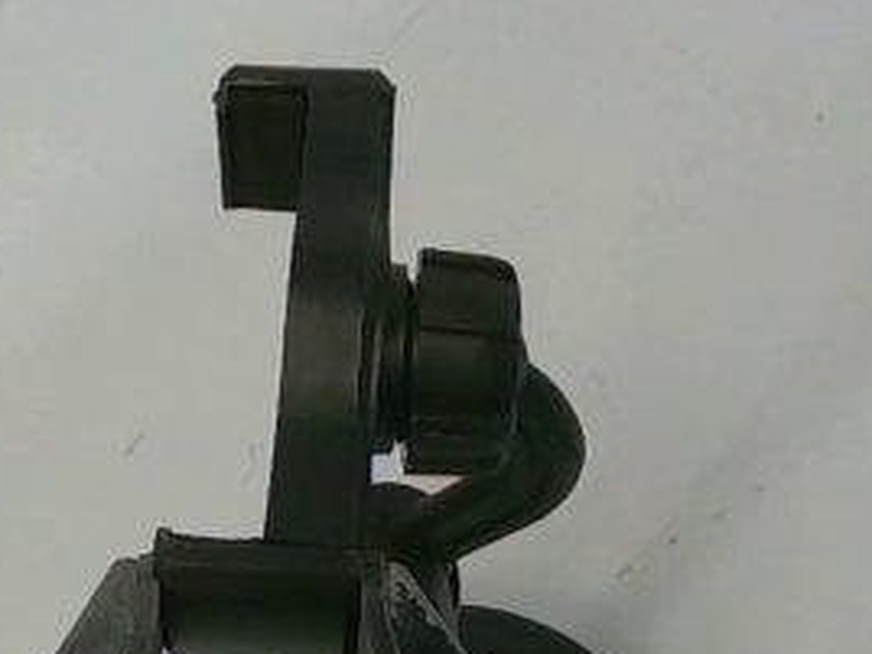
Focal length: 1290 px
How far should the jaws open to grab the ribbed black knob? Use millimeters. A rough figure will do.

Roughly 14 mm.

Looking at this photo, what's the depth of the ribbed black knob? Use millimeters. A rough figure will do.

Roughly 152 mm.

How long is it, the ribbed black knob? Use millimeters. A rough figure will do.

Roughly 27 mm.

